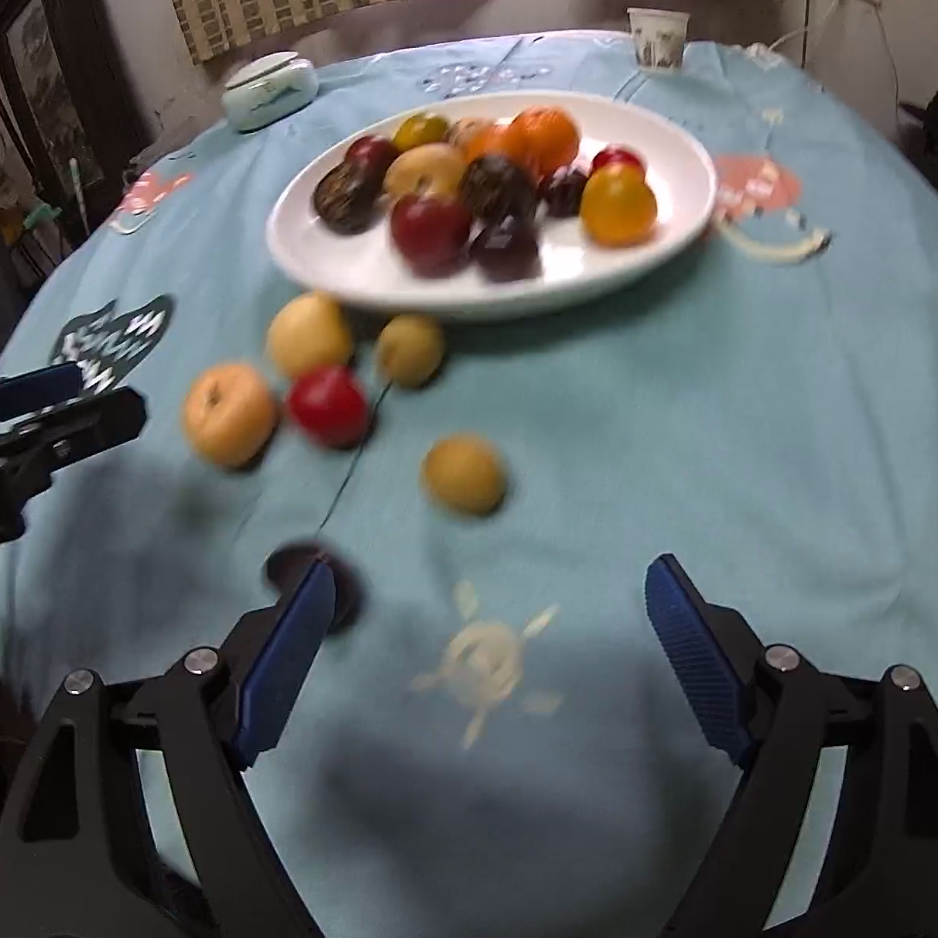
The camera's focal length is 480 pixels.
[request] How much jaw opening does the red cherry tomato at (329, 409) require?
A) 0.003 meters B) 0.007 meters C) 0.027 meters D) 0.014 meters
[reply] C
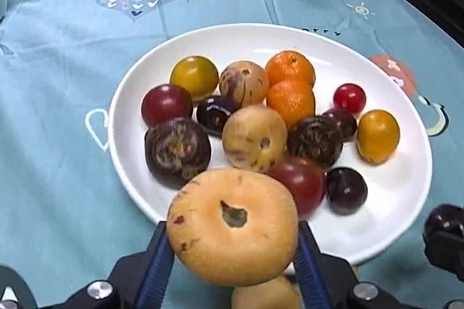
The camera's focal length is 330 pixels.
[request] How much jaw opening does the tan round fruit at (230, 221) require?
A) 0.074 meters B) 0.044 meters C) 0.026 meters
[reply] B
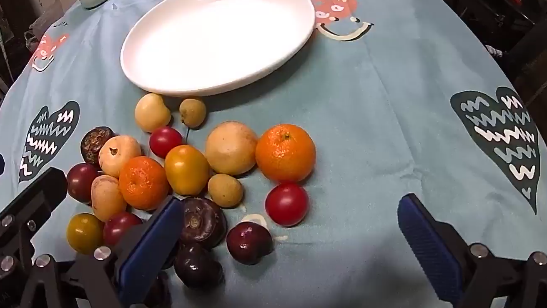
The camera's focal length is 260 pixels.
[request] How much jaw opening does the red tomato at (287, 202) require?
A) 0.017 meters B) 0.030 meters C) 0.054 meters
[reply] B
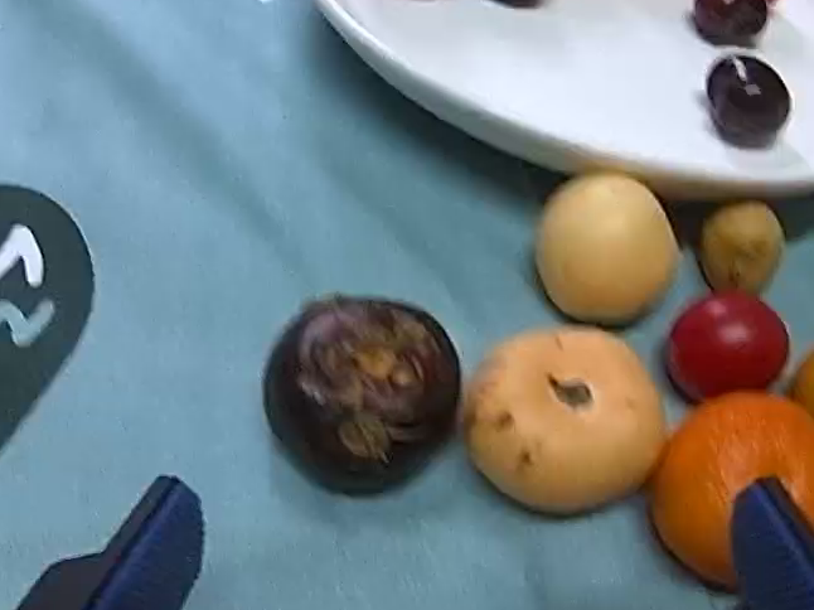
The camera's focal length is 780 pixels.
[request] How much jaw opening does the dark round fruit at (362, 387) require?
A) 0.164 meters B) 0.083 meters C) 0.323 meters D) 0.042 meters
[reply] D
